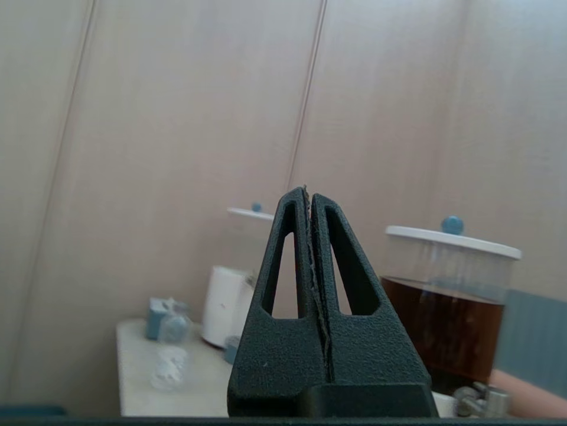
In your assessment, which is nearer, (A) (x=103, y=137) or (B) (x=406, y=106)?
(A) (x=103, y=137)

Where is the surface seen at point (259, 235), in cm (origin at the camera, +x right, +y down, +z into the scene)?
(-8.6, 7.8, 136.4)

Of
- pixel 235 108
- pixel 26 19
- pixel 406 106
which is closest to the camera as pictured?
pixel 26 19

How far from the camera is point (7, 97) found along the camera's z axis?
1.190 metres

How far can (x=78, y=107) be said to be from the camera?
4.221 feet

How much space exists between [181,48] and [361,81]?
84.4 centimetres

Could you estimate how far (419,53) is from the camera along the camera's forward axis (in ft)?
6.475

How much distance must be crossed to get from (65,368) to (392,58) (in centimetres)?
190.9

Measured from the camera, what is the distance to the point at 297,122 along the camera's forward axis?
66.27 inches

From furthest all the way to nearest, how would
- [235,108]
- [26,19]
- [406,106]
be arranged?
[406,106] > [235,108] > [26,19]

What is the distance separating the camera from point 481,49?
6.336ft

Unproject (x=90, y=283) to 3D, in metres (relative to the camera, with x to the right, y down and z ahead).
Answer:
(-0.678, 0.245, 1.326)

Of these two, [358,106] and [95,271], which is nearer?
[95,271]

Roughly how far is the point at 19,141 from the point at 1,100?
0.132 m

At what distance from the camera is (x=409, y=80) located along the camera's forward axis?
6.409ft

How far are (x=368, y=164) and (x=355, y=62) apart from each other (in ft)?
1.557

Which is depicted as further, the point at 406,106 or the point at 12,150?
the point at 406,106

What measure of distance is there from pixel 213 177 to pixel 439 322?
3.751 ft

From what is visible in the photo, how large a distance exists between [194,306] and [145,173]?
53.8cm

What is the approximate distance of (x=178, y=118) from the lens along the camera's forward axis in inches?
56.97

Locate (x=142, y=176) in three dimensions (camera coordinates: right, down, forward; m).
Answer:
(-0.518, -0.133, 1.396)

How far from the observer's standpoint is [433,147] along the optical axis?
204.4 cm

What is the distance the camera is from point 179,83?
144.3 centimetres
